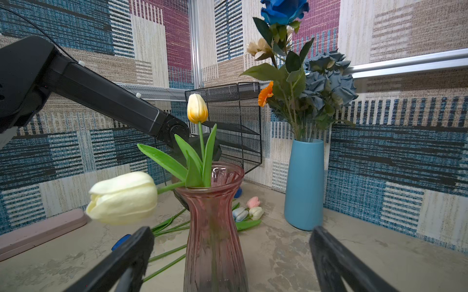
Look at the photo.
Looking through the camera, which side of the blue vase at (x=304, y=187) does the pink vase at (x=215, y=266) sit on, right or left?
left
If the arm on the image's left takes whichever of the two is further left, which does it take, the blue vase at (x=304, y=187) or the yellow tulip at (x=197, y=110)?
the yellow tulip
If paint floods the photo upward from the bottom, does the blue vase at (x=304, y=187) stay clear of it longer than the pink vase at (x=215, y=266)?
yes
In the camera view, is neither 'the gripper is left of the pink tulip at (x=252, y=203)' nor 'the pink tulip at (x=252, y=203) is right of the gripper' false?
yes
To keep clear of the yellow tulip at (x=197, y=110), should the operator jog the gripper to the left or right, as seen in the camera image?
right
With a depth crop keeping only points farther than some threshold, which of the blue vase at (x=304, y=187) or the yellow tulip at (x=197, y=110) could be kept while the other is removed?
the blue vase
